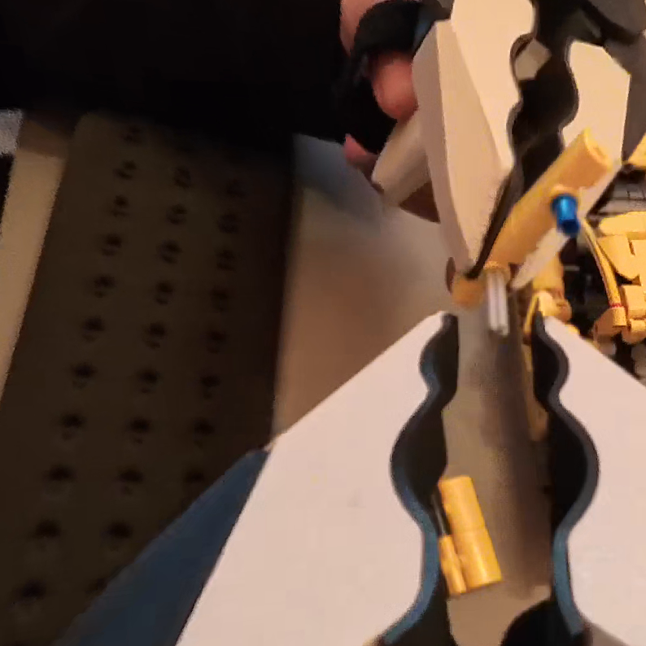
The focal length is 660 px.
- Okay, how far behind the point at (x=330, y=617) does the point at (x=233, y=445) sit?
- Approx. 21.8 centimetres
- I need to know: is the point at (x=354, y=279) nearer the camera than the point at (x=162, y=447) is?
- No
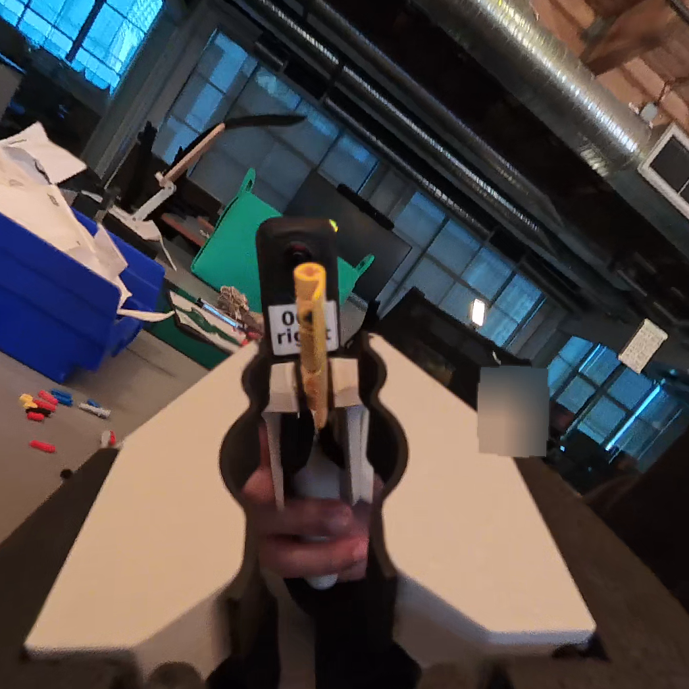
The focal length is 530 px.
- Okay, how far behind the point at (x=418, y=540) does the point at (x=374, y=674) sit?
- Approx. 24.0 centimetres
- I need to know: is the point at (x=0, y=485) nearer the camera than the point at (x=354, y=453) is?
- No
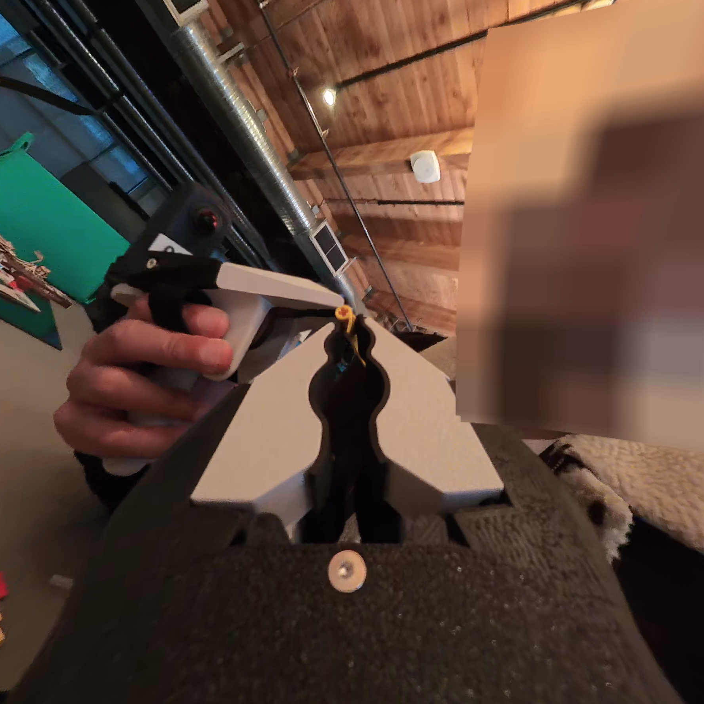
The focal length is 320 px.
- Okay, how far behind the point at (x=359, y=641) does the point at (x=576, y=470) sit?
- Approx. 17.5 centimetres
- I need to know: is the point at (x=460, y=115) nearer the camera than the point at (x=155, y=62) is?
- Yes
